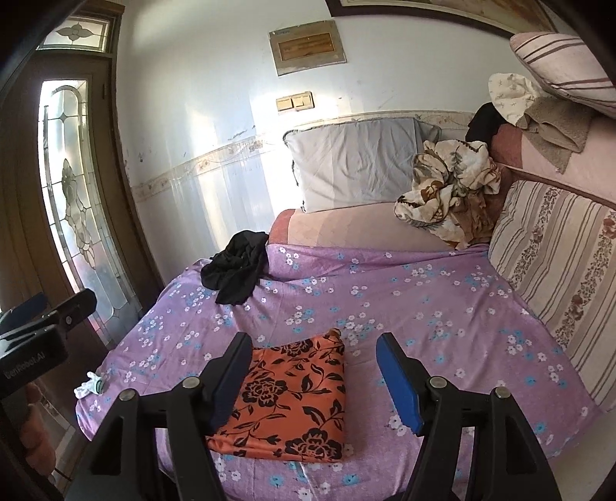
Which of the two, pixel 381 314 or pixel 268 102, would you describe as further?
pixel 268 102

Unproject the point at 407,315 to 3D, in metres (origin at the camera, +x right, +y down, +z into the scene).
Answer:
(0.248, 0.113, 0.572)

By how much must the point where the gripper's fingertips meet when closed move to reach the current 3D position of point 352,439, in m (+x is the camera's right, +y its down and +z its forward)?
(0.064, 0.234, 0.179)

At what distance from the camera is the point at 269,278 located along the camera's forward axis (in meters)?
0.888

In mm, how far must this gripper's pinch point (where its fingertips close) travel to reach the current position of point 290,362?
353

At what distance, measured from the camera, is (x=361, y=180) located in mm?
887

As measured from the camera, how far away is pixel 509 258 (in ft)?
1.875

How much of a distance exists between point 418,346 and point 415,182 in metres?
0.637

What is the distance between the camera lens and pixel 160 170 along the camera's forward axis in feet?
3.485

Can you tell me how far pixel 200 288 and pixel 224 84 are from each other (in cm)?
100.3

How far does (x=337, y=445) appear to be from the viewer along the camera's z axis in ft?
0.902

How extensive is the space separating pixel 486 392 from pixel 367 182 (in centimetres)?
82.4

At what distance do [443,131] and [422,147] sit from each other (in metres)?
0.186

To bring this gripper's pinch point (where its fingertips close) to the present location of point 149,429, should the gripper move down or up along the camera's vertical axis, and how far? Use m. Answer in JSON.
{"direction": "down", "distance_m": 0.022}

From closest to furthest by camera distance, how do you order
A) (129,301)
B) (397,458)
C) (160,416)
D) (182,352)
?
(160,416) → (397,458) → (182,352) → (129,301)

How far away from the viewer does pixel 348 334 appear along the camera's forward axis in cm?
56.0

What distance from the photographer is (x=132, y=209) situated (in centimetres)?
105.4

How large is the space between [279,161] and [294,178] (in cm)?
10.9

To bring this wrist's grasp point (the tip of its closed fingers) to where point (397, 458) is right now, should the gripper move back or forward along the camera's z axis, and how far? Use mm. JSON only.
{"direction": "forward", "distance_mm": 130}

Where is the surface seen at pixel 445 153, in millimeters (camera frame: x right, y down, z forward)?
(506, -445, 715)

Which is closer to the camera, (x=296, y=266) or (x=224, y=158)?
(x=296, y=266)

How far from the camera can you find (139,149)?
39.45 inches

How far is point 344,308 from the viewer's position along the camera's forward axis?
2.166ft

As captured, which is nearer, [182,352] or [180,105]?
[182,352]

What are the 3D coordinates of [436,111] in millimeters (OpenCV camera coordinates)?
(577, -747, 805)

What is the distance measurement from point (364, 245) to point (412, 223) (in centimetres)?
19.6

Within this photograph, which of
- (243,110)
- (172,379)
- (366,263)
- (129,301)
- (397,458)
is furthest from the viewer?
(129,301)
